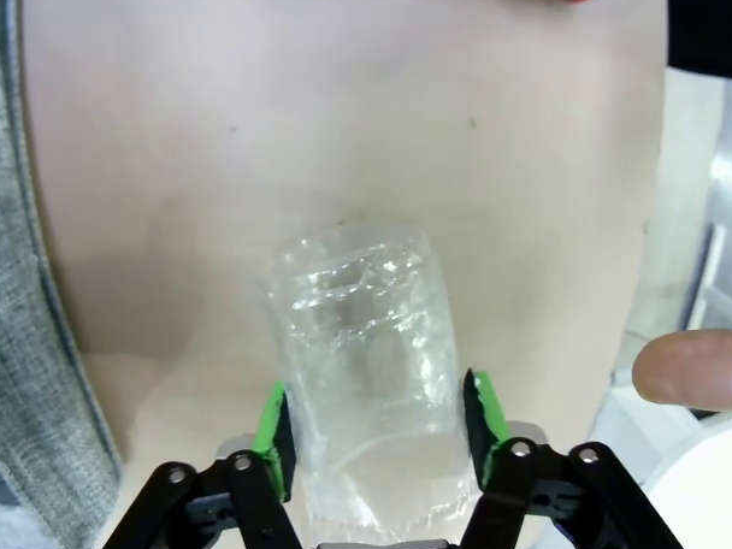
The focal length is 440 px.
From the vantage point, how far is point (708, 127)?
3.306ft

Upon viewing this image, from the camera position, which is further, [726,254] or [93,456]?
[726,254]

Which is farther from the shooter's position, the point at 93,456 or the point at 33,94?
the point at 93,456

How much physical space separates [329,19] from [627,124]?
0.126m

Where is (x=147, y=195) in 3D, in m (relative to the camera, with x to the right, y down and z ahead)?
(-0.081, -0.030, 0.149)

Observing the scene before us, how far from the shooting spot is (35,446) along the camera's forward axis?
0.405 ft

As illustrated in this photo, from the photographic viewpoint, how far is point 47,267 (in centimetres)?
14.5

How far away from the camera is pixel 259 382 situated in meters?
0.186

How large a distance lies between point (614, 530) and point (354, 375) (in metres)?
0.110

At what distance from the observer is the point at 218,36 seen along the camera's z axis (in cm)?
13.1

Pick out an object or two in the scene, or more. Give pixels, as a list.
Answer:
- crushed clear bottle (361, 347)

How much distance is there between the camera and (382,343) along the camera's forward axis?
0.537 ft

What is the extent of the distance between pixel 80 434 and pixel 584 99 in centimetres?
24.5

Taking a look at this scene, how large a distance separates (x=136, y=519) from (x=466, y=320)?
0.478ft

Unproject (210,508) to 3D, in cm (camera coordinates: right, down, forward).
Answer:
(-3.8, 5.6, 9.2)

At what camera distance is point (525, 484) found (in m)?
0.086

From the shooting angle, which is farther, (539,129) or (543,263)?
(543,263)

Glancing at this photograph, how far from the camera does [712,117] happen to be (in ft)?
3.263
